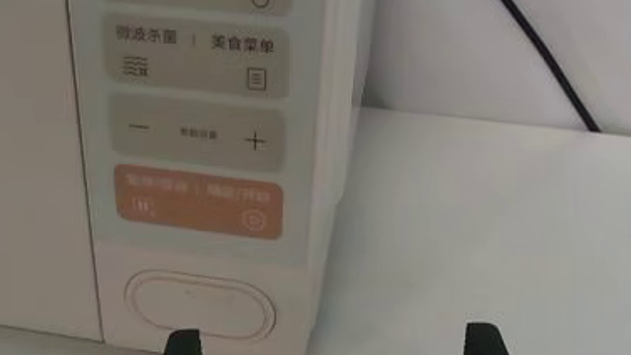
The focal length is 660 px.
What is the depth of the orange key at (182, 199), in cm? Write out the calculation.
True size ≈ 5.7 cm
Edge pixels: (115, 191), (281, 212)
Apparent size = sqrt((281 - 115)^2 + (212 - 191)^2) = 167 px
Depth = focal length * true size / apparent size = 660 * 5.7 / 167 = 22.5 cm
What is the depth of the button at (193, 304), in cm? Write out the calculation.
True size ≈ 5.6 cm
Edge pixels: (126, 295), (275, 316)
Apparent size = sqrt((275 - 126)^2 + (316 - 295)^2) = 150 px
Depth = focal length * true size / apparent size = 660 * 5.6 / 150 = 24.6 cm
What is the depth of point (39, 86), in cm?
21.0
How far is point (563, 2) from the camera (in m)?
0.447
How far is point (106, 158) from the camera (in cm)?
21.8
